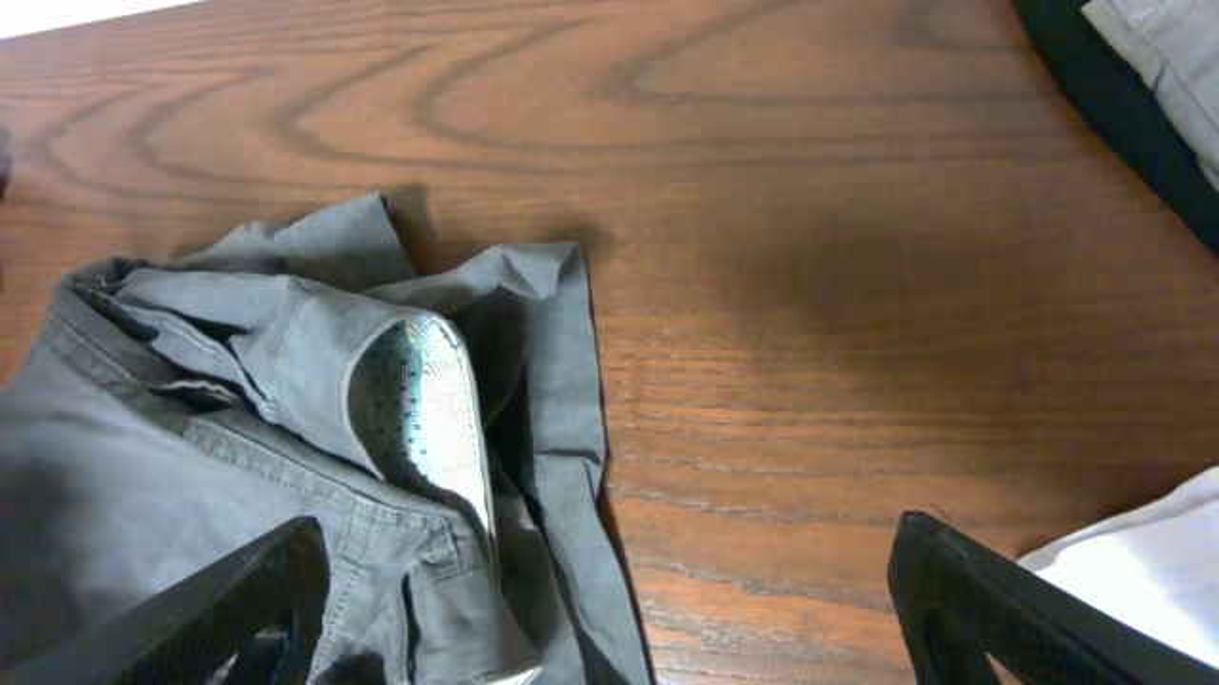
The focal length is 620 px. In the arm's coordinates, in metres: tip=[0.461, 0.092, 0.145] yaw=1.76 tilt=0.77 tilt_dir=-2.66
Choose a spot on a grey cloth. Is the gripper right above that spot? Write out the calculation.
Grey cloth: pixel (179, 444)
Going straight down, the gripper lands at: (711, 547)
Gap right in the picture ≈ -0.226 m
Gap up in the picture ≈ 0.039 m
Picture right, in the arm's axes = (cos(yaw), sin(yaw)) = (cos(1.76), sin(1.76)) = (-0.188, 0.982)
Picture up, in the arm's axes = (-sin(yaw), cos(yaw)) = (-0.982, -0.188)
Move = gap right · picture right + gap up · picture up = -0.226 · (-0.188, 0.982) + 0.039 · (-0.982, -0.188) = (0.004, -0.229) m
New position = tip + move = (0.461, 0.092) + (0.004, -0.229) = (0.465, -0.137) m
Distance to move = √(0.004² + (-0.229)²) = 0.229 m
Lined up (within 0.02 m)? 0.229 ≥ 0.02, so no
